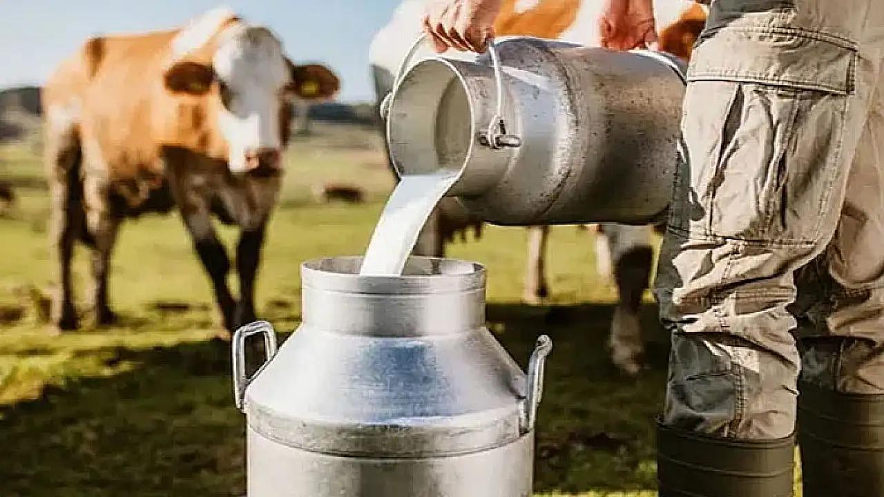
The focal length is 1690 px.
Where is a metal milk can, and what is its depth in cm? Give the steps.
Location: (543, 129)
Opposite edges: (382, 116), (676, 140)
Size in the image = √((676 − 382)² + (140 − 116)²) = 295 px
Real size ≈ 38.7 cm
Depth = focal length × real size ÷ size in the image = 1690 × 38.7 ÷ 295 = 221.7 cm
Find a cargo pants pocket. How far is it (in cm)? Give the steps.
Location: (761, 134)
Opposite edges: (735, 239), (791, 27)
Size in the image = √((791 − 735)² + (239 − 27)²) = 219 px
Real size ≈ 25.8 cm
Depth = focal length × real size ÷ size in the image = 1690 × 25.8 ÷ 219 = 199.1 cm
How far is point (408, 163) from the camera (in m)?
2.228
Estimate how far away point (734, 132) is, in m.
1.981
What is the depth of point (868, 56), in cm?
202.7
